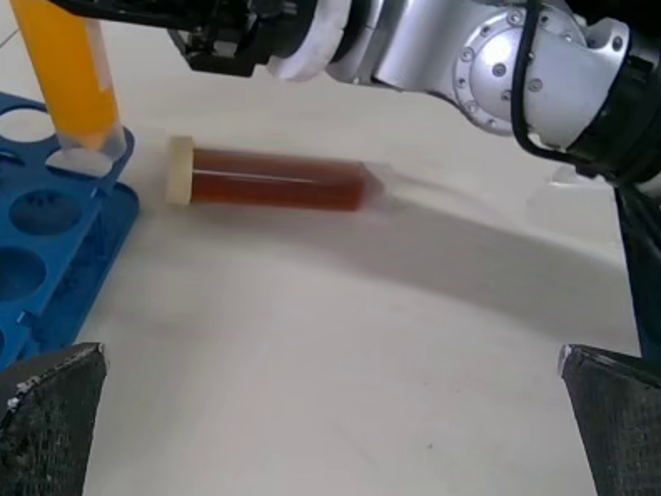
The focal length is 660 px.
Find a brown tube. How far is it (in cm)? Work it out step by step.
Location: (202, 174)
Edge pixels: (171, 169), (373, 179)
Apparent size = √((373 - 171)² + (179 - 169)²) = 202 px
Physical size ≈ 10.4 cm
Distance from the camera = focal length × physical size / apparent size = 660 × 10.4 / 202 = 34.0 cm
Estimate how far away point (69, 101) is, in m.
0.26
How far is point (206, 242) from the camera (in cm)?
33.2
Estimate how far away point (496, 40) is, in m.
0.26
